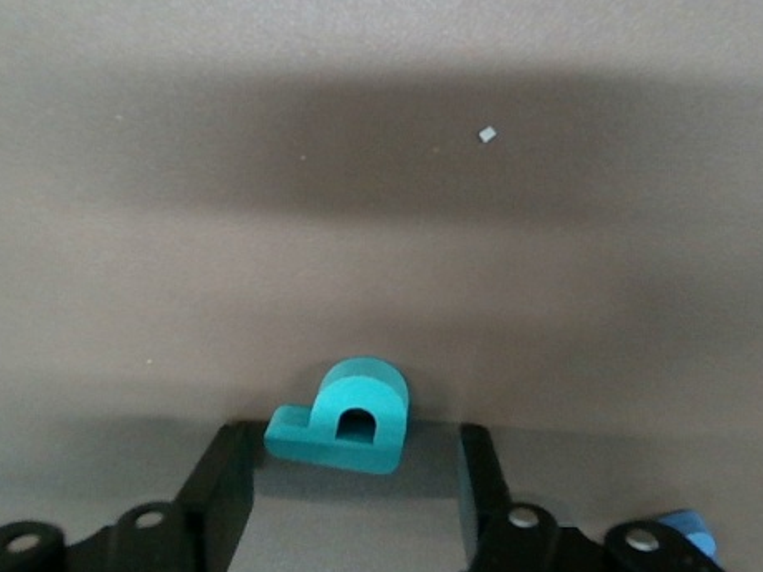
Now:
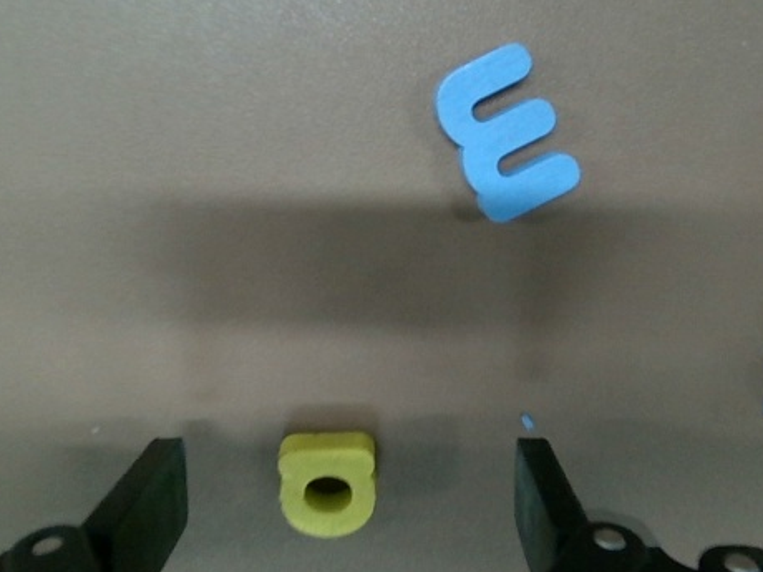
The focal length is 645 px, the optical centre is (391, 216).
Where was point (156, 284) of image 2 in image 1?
out of view
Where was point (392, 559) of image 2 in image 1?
out of view
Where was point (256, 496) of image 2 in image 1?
out of view
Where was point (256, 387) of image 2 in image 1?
out of view
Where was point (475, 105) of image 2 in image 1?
hidden
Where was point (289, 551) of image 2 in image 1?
out of view
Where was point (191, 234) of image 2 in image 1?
out of view
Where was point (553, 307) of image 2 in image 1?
out of view
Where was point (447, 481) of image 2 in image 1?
out of view
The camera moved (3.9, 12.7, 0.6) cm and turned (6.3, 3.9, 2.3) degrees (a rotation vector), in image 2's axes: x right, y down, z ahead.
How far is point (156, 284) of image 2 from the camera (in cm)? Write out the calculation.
In image 1: out of view, so can't triangulate
Depth ≈ 15.6 cm
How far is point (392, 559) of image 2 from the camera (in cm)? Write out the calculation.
In image 1: out of view, so can't triangulate
Depth ≈ 17.5 cm
